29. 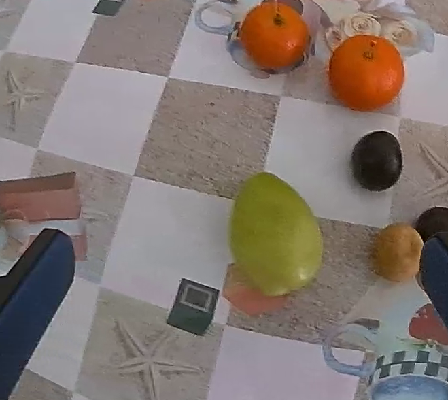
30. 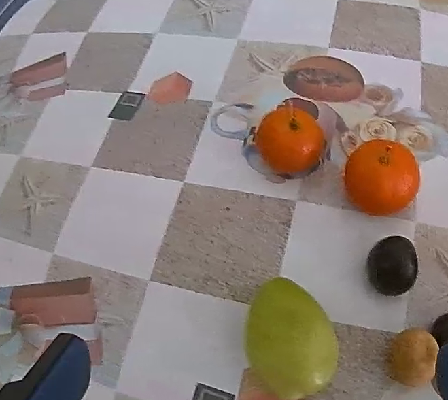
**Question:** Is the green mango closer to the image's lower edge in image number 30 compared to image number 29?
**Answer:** yes

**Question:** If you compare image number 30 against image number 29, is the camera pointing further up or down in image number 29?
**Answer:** down

